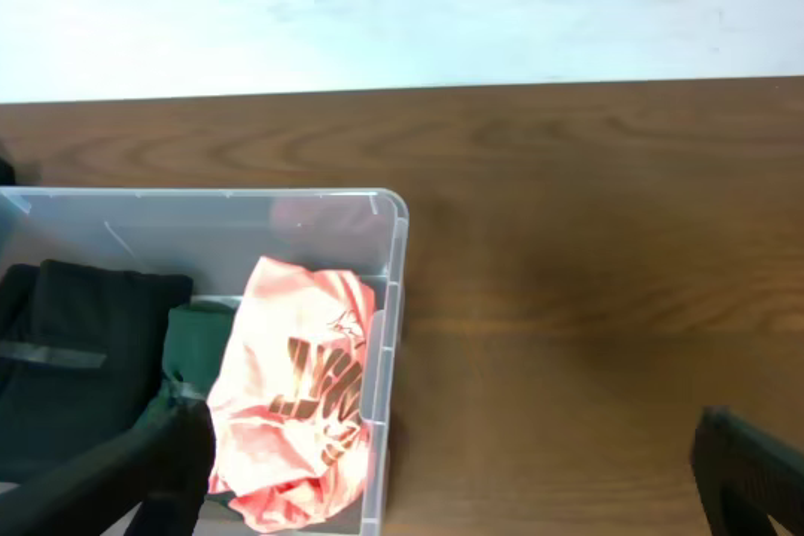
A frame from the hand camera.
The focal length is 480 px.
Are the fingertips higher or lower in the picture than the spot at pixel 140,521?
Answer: higher
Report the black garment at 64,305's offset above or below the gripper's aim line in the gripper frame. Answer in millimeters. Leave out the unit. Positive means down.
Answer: +124
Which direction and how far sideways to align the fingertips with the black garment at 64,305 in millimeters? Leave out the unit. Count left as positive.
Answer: +324
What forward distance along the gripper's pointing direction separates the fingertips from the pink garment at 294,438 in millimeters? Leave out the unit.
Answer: 210
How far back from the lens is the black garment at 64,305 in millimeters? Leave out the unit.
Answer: 397
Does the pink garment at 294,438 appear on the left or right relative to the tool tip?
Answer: left
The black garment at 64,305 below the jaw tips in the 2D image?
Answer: no
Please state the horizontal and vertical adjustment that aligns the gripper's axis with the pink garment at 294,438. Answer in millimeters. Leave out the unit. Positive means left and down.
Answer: +124, +204
